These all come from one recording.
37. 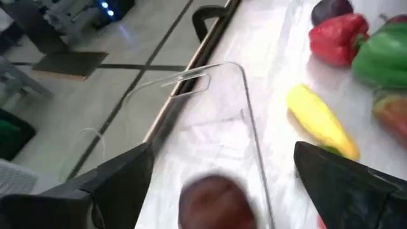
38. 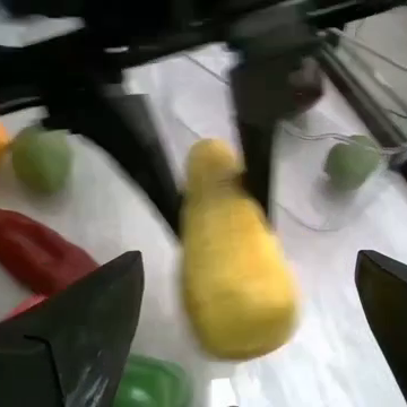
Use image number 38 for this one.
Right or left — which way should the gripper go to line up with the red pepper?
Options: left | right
left
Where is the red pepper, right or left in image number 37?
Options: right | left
right
